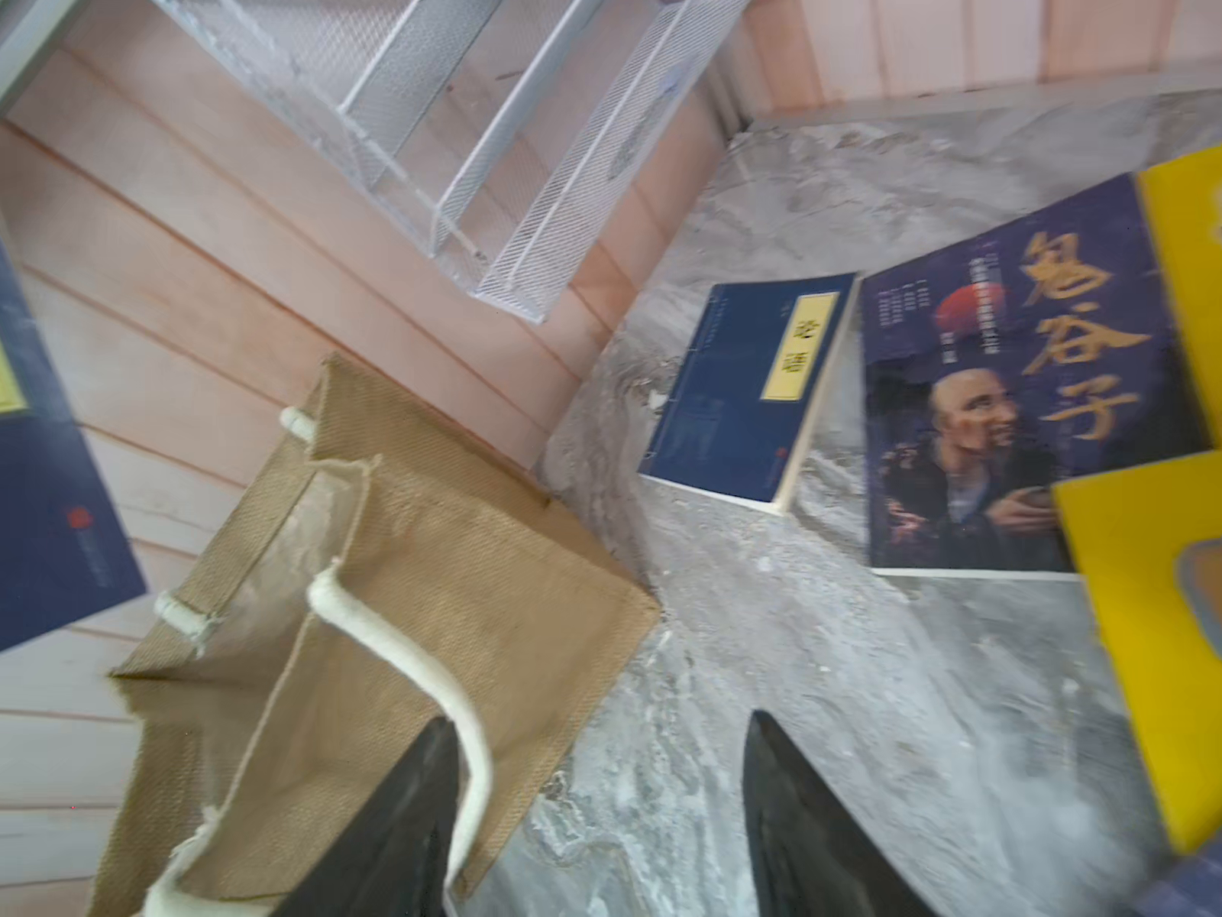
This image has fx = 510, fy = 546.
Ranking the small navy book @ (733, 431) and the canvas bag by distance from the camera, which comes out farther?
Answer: the small navy book
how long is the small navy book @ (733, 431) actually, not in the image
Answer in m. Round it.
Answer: ~0.19 metres
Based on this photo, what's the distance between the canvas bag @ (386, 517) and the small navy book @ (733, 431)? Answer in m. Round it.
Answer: ~0.27 metres
